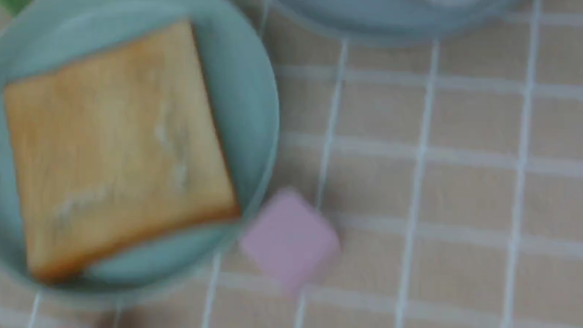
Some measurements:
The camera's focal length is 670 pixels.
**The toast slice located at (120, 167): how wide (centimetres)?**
11.3 cm

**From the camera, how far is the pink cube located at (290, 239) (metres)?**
0.317 m

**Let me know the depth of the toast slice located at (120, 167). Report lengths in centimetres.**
35.6 cm

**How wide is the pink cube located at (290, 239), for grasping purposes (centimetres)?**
3.9 cm

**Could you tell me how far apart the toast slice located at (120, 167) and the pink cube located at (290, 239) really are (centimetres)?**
10.3 cm

